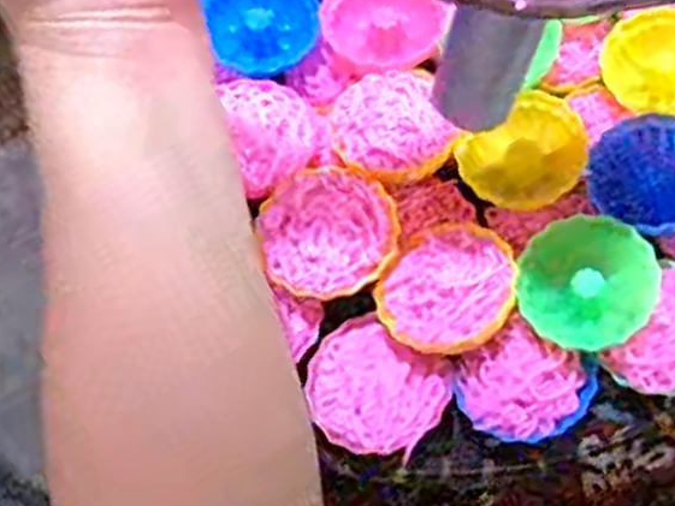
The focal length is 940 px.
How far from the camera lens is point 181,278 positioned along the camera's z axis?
1.007 ft

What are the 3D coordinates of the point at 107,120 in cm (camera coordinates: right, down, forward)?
(-6.8, -4.1, 30.2)

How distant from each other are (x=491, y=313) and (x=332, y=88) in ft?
0.516

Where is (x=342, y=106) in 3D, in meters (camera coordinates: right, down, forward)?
(0.003, -0.069, 0.445)

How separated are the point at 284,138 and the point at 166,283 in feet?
0.515

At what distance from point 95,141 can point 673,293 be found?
25.2 cm

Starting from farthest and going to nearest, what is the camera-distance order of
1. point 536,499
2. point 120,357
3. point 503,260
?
point 536,499 > point 503,260 > point 120,357

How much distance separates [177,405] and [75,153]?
82 mm

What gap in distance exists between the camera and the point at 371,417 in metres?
0.413

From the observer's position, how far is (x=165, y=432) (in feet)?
0.985

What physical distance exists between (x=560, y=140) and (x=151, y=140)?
209mm

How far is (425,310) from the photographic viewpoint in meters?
0.403

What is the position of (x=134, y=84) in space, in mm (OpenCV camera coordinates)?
(-61, -52, 303)

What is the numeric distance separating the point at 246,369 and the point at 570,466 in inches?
13.09

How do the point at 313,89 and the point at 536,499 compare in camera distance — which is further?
the point at 536,499

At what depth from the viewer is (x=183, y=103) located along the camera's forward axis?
1.013ft

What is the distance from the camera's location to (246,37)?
48.9 cm

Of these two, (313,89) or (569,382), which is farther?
(313,89)

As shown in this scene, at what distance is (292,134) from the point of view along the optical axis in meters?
0.448

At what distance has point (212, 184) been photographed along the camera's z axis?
31.5 centimetres

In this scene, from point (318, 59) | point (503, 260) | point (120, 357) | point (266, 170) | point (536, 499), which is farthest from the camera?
point (536, 499)

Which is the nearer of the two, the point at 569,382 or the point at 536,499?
the point at 569,382

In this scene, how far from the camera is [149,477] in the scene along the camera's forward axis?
29.7cm
